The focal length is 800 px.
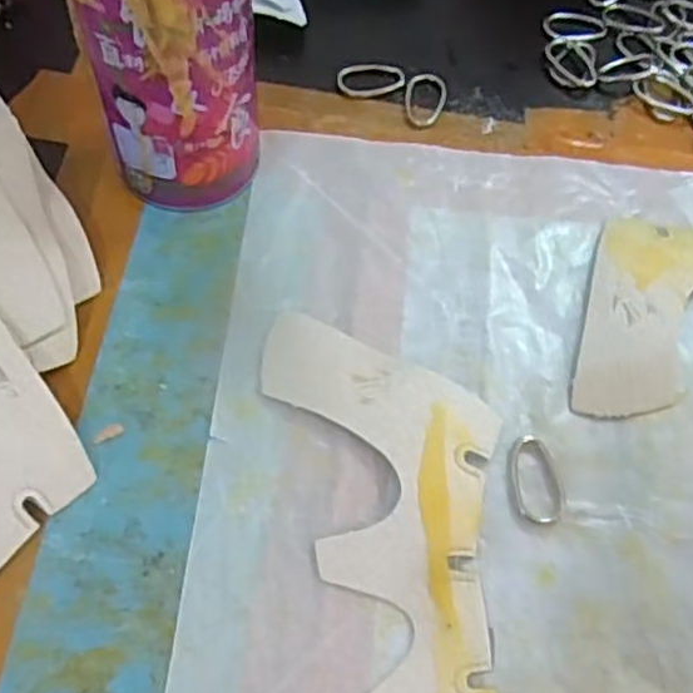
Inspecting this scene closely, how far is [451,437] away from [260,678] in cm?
10.8

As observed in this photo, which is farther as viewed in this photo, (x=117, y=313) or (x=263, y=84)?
(x=263, y=84)

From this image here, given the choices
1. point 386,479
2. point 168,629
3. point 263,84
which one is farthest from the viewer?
point 263,84

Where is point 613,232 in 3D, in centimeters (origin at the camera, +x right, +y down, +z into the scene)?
(11.9, -5.1, 35.3)

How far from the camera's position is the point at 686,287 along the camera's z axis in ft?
1.102

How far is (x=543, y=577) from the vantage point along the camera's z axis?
28.3 centimetres

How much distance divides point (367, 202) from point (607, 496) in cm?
16.3

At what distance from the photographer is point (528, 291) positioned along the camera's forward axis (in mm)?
339

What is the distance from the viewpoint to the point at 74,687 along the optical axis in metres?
0.259

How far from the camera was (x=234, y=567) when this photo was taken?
280mm

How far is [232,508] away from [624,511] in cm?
14.5

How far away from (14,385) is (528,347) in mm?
198

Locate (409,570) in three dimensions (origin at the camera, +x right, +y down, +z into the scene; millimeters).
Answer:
(22, 78, 277)

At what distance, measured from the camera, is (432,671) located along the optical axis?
261 mm

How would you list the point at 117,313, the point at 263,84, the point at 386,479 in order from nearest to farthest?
the point at 386,479 < the point at 117,313 < the point at 263,84

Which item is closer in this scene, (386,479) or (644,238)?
(386,479)

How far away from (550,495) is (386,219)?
14.0 centimetres

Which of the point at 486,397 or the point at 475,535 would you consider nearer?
the point at 475,535

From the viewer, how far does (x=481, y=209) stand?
36.0 centimetres

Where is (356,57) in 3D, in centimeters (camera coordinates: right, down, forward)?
(0.5, -14.7, 40.6)

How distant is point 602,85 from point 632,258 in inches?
4.56

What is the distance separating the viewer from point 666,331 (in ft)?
1.060

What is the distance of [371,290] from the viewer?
1.107ft
